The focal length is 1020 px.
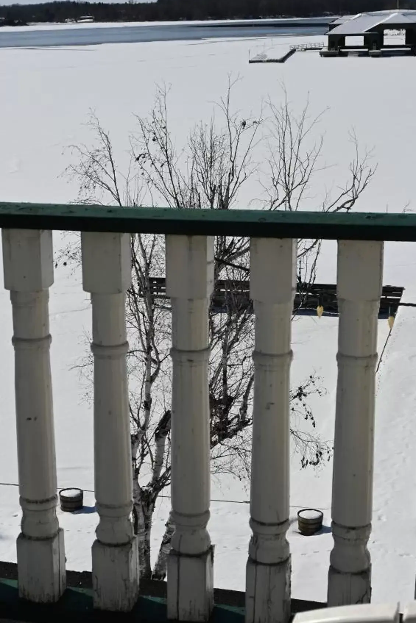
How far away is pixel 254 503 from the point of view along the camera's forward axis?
1.78 meters

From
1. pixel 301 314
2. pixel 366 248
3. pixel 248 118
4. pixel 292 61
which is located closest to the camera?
pixel 366 248

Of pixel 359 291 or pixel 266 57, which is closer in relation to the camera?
pixel 359 291

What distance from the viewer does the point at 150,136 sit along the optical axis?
31.1 metres

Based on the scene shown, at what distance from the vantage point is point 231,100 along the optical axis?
46089 millimetres

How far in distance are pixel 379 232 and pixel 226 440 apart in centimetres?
1529

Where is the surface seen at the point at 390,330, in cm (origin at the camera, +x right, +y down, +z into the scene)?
(354, 38, 2014)

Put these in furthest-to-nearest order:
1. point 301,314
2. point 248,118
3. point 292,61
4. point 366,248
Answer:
point 292,61
point 248,118
point 301,314
point 366,248

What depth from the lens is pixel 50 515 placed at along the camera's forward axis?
190cm

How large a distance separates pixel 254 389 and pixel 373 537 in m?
11.3

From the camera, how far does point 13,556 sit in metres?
9.55

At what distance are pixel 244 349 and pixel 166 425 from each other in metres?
5.06

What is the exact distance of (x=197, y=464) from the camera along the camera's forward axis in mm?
1794

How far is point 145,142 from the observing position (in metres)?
23.0

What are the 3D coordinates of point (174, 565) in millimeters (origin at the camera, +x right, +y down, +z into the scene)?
(-60, 457, 1824)

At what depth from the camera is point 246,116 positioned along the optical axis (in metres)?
39.0

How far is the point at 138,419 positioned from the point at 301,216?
14537mm

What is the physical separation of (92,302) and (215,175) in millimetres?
21176

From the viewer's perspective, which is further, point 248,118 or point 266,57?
point 266,57

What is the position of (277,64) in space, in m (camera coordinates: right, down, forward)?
(4.29, -15.39, 64.56)

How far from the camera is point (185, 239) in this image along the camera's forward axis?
5.51 ft

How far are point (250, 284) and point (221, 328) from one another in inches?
603

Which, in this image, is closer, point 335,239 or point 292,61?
point 335,239
